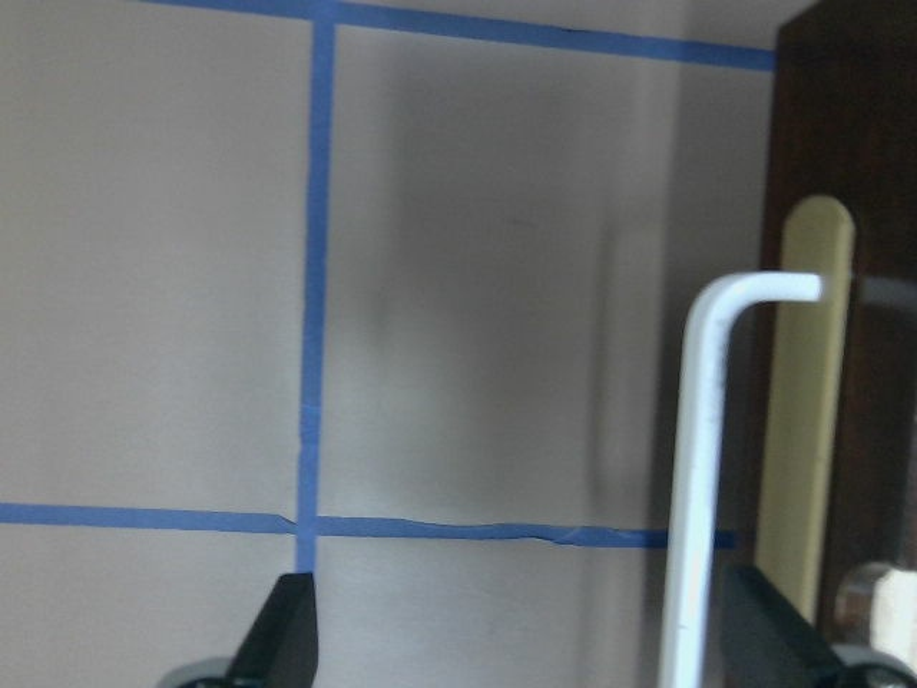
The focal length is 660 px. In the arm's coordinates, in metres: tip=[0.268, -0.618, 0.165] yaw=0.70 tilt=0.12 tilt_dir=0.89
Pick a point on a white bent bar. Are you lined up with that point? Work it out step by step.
White bent bar: at (697, 472)
Going straight down, the gripper lands at: (448, 432)
Gap right in the image ≈ 0.056 m
Gap up in the image ≈ 0.018 m (measured in the arm's xy plane; from this camera angle, the point appears below the landing spot)
Image right, in the arm's axes = (cos(yaw), sin(yaw)) = (cos(0.70), sin(0.70)) = (0.765, 0.644)
Image up, in the arm's axes = (-sin(yaw), cos(yaw)) = (-0.644, 0.765)
Move = gap right * image right + gap up * image up = 0.056 * (0.765, 0.644) + 0.018 * (-0.644, 0.765) = (0.031, 0.050) m
New position = tip + move = (0.268, -0.618) + (0.031, 0.050) = (0.299, -0.568) m
Length of the move = sqrt(0.031^2 + 0.050^2) = 0.059 m
Lined up (within 0.02 m)? 0.059 >= 0.02, so no
